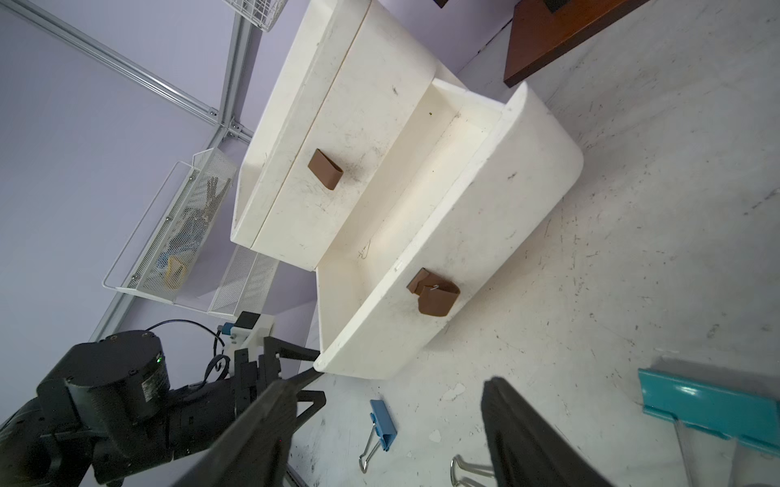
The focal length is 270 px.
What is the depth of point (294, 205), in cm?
29.1
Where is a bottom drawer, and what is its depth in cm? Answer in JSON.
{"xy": [480, 166], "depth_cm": 17.0}
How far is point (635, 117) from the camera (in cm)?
25.0
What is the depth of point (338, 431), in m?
0.448
